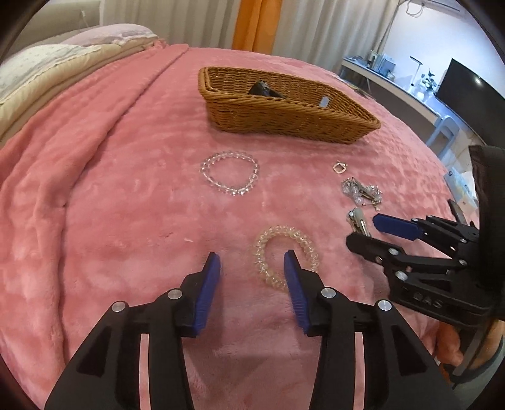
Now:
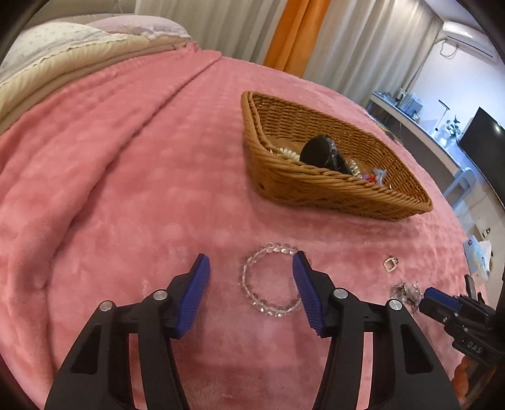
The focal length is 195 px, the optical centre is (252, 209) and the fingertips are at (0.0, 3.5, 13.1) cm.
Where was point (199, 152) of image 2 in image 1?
[172, 114]
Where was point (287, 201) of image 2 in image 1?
[237, 128]
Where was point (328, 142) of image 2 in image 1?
[261, 84]
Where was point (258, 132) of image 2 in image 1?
[206, 85]
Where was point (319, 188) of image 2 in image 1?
[255, 110]
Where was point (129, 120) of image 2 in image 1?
[118, 104]
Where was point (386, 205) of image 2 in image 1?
[326, 122]
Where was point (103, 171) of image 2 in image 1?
[106, 134]
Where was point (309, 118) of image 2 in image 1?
[258, 78]
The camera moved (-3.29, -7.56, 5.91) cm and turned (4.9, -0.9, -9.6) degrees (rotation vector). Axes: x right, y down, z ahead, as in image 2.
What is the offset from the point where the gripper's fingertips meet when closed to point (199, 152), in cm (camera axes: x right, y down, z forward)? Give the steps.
Match in image 1: (172, 114)
Lens distortion: too large to triangulate
Depth by eye ≈ 20.3 cm
Right of the camera ≈ -5.8 cm
Down from the camera ≈ -6.3 cm
Offset = (right, down, depth) - fingertips = (-5.8, -6.3, 20.3) - (0.0, 3.5, 13.1) = (-5.8, -9.8, 7.2) cm
Would closing now pinch that exact spot? no
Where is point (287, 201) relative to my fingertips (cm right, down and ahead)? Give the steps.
Match in image 1: (237, 128)
Lens distortion: too large to triangulate
Depth by eye ≈ 17.9 cm
Right of the camera = (x - centre x) × depth / focal length = (287 - 252) × 17.9 / 195 = 3.2 cm
Down from the camera = (y - centre y) × depth / focal length = (201 - 209) × 17.9 / 195 = -0.7 cm
Offset = (right, down, depth) - fingertips = (3.2, -0.7, 17.9) - (0.0, 3.5, 13.1) = (3.2, -4.2, 4.8) cm
Would closing now pinch that exact spot? no
